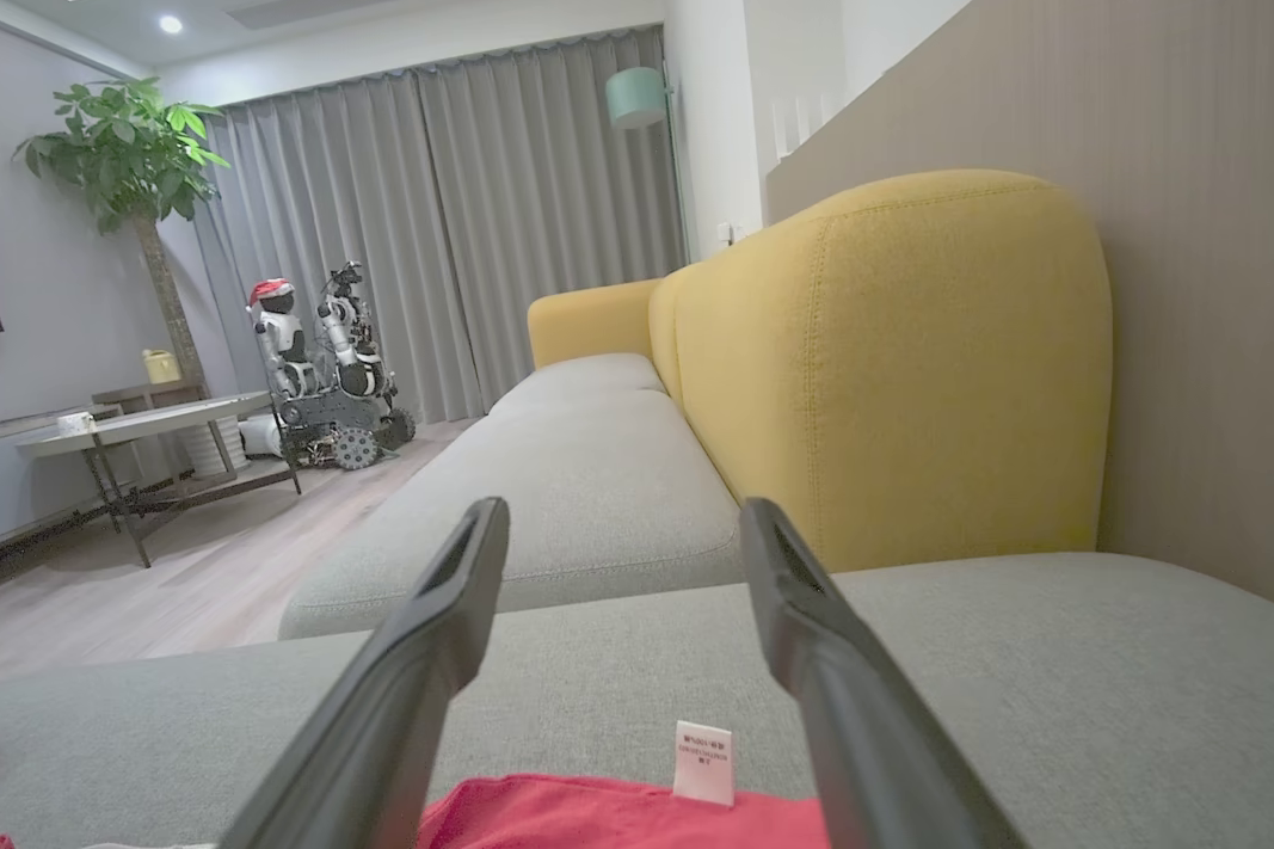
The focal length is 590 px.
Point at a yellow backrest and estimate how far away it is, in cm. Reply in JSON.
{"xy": [888, 333], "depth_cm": 51.6}
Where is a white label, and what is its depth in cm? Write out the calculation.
Pixel: (703, 743)
Opposite edges: (703, 800), (706, 726)
Span in pixels = √((706 − 703)² + (800 − 726)²) = 74 px
True span ≈ 3.1 cm
Depth = focal length × true span ÷ span in pixels = 590 × 3.1 ÷ 74 = 24.7 cm
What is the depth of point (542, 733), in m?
0.32
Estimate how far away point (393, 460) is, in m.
2.92
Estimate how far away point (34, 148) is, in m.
2.44
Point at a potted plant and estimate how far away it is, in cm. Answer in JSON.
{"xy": [130, 154], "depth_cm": 267.9}
